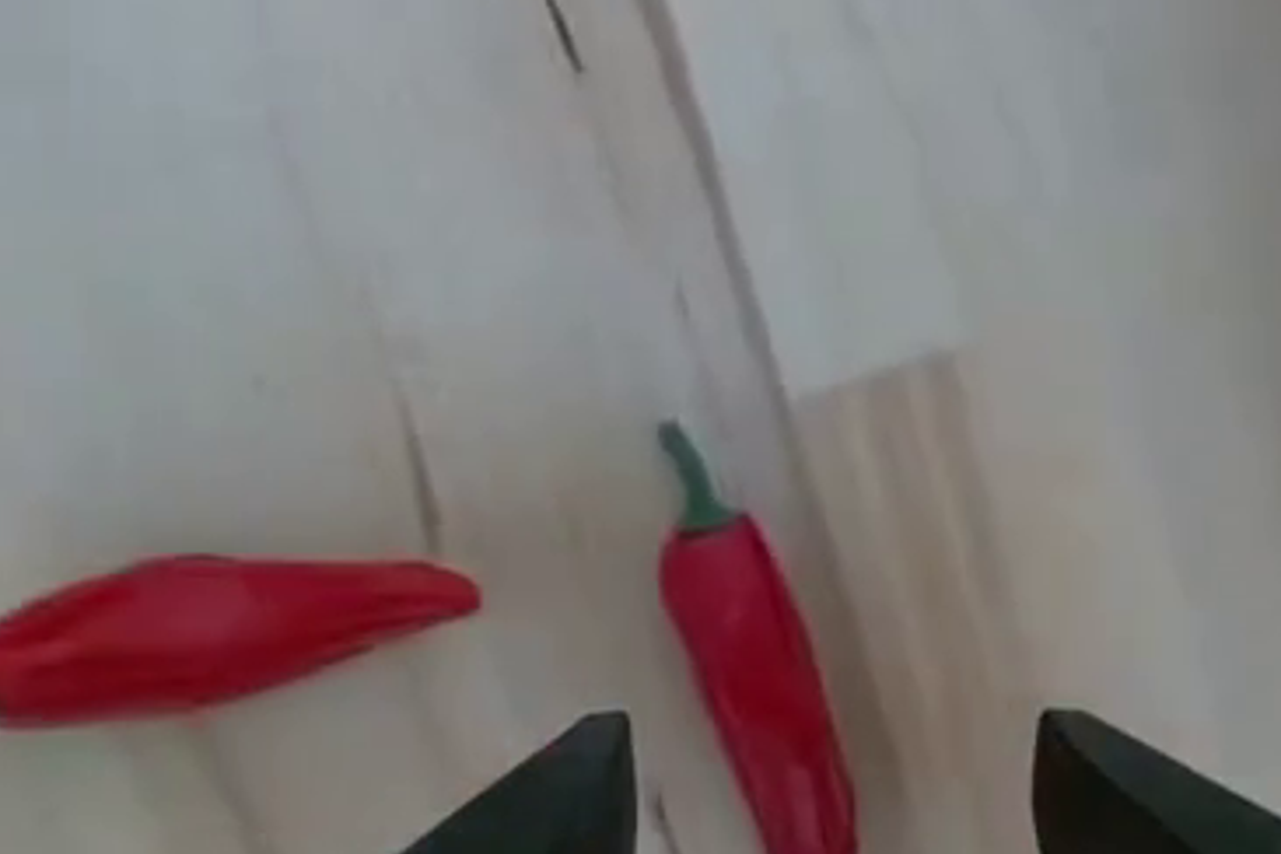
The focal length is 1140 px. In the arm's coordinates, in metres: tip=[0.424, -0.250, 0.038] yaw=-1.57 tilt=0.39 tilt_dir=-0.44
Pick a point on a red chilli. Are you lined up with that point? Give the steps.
Red chilli: pixel (726, 589)
Going straight down, the gripper lands at: (777, 727)
Offset right in the picture ≈ -0.006 m
Offset up in the picture ≈ 0.017 m
Picture right, in the arm's axes = (cos(yaw), sin(yaw)) = (cos(-1.57), sin(-1.57)) = (0.001, -1.000)
Picture up, in the arm's axes = (-sin(yaw), cos(yaw)) = (1.000, 0.001)
Move = offset right · picture right + offset up · picture up = -0.006 · (0.001, -1.000) + 0.017 · (1.000, 0.001) = (0.017, 0.006) m
New position = tip + move = (0.424, -0.250) + (0.017, 0.006) = (0.441, -0.244) m
Length of the move = √(0.017² + 0.006²) = 0.018 m
Lined up (within 0.02 m)? 0.018 < 0.02, so yes
